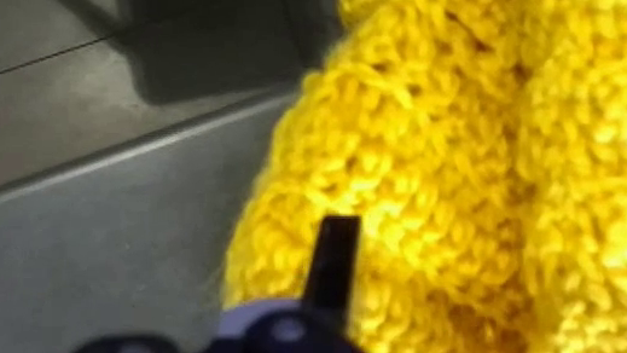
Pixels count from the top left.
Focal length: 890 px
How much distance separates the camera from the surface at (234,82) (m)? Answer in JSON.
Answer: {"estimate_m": 1.089}
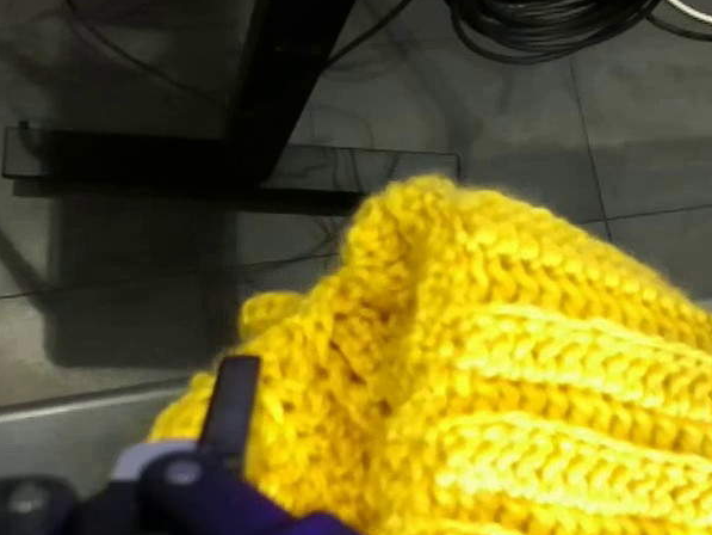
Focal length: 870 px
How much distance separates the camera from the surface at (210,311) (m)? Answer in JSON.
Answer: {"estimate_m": 1.110}
